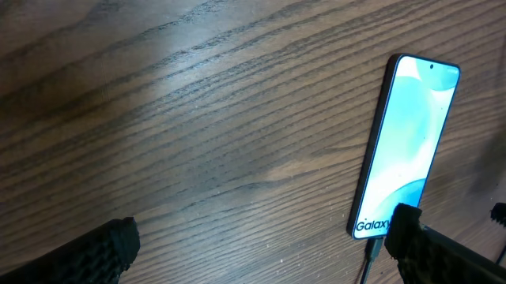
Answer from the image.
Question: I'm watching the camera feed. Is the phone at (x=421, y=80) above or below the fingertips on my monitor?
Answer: In the camera image, the phone at (x=421, y=80) is above the fingertips.

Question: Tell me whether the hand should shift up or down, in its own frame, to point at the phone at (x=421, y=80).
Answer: It's up.

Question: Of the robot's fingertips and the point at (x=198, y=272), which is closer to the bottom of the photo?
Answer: The point at (x=198, y=272) is closer to the bottom edge than the robot's fingertips.

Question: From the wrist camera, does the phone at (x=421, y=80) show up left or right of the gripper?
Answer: The phone? right.

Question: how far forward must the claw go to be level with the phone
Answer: Around 0.129 metres to go.

